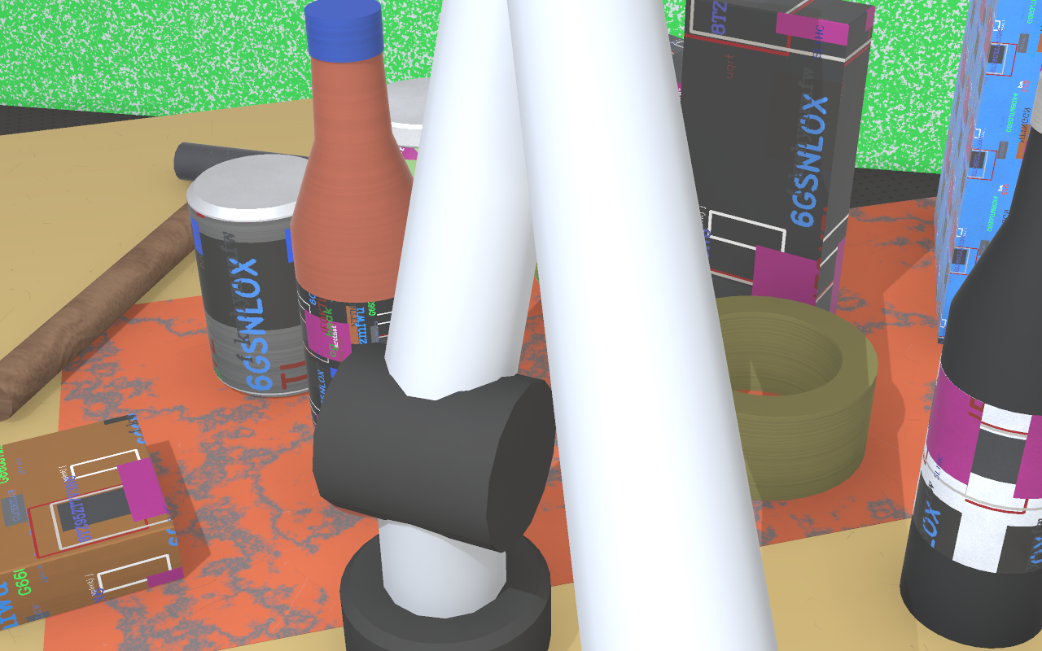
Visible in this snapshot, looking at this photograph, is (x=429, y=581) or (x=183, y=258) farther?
(x=183, y=258)

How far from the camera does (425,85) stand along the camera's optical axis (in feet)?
2.681

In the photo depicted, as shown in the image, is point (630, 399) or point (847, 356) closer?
point (630, 399)

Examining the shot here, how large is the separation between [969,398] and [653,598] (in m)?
0.219

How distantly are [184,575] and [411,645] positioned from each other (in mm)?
136

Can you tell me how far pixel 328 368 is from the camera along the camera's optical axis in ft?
1.866

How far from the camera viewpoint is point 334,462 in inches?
18.50

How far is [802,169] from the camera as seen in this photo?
66.6cm

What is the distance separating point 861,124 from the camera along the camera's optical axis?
3.073m

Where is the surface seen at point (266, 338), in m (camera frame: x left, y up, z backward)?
(0.130, -0.006, -0.668)

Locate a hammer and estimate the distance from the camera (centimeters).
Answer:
(107, 290), 74.5 centimeters

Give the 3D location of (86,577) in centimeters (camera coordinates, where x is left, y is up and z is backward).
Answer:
(18.2, -10.6, -55.1)

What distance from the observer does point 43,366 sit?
0.689 m

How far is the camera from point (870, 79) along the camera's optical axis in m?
3.014

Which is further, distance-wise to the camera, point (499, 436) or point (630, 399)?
point (499, 436)

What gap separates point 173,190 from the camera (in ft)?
2.999

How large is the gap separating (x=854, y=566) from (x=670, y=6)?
8.526ft

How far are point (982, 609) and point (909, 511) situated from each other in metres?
0.088
